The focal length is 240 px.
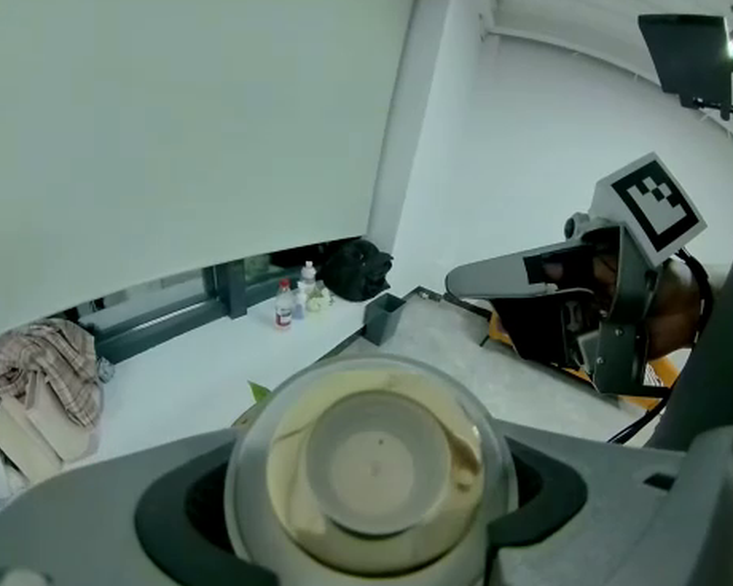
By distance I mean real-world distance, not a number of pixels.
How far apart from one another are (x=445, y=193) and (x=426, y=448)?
7.560ft

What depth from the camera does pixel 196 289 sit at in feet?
3.35

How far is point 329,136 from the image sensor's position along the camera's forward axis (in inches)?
38.23

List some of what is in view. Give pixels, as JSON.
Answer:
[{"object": "small container", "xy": [372, 480]}]

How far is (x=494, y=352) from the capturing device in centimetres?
178.2

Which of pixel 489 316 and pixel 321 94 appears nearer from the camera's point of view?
pixel 321 94

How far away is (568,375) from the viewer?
1631 millimetres

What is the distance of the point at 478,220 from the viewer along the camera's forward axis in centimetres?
210.6

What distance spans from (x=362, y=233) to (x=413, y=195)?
0.41 m

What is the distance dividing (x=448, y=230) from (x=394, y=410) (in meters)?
2.41

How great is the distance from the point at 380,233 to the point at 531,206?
148.8cm

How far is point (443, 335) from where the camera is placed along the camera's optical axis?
190.5cm

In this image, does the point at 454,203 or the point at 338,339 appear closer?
the point at 338,339

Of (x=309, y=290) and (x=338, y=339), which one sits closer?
(x=309, y=290)

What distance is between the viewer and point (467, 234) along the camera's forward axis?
2.19 metres

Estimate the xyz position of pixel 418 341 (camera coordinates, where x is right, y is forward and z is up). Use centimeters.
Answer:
(39.2, 177.3, -36.7)

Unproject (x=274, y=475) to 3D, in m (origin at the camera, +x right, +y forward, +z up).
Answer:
(-0.028, 0.058, -0.054)

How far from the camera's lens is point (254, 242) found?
2.914 feet
